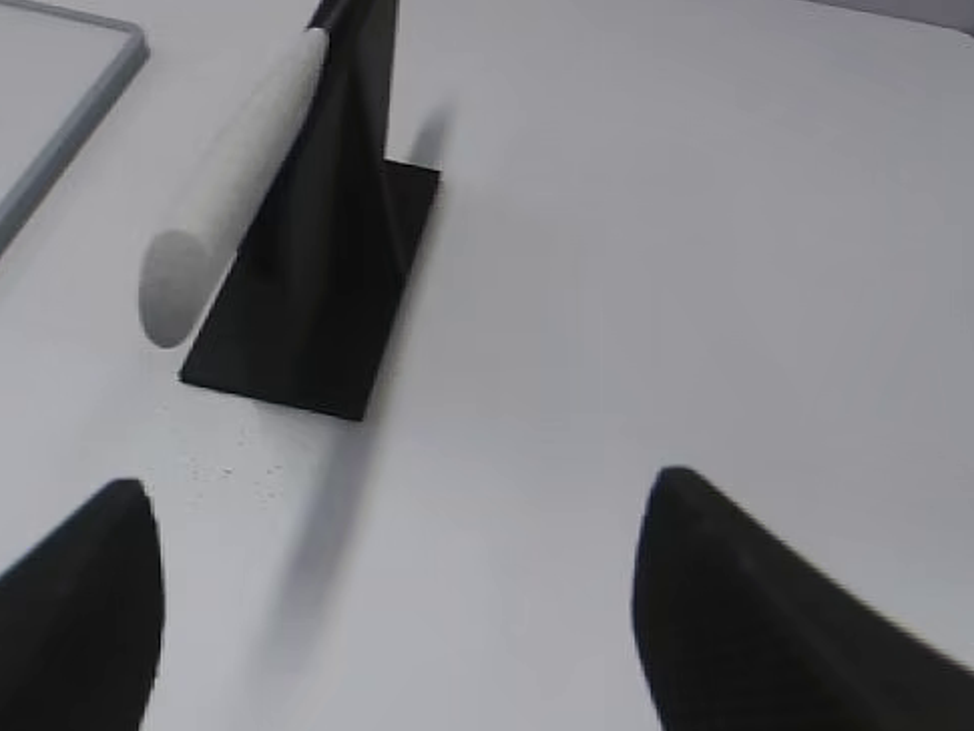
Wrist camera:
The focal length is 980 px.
Ignoring sideways offset, the black stand at x=298, y=326 is ahead of the fingertips along the approach axis by 25.1 cm.
Taken left-right from the claw, the black stand at x=298, y=326 is located 3.7 cm to the left.
